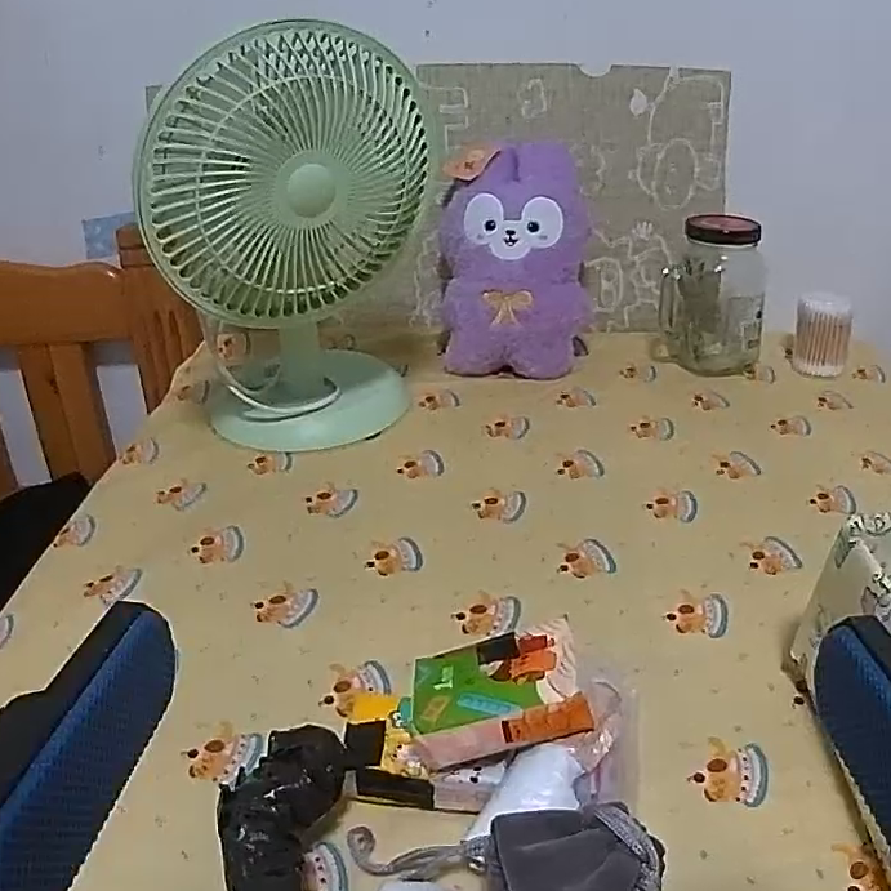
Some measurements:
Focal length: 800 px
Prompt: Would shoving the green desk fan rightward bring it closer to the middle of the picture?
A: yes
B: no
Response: A

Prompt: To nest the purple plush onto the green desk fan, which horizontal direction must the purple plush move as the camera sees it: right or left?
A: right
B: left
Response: B

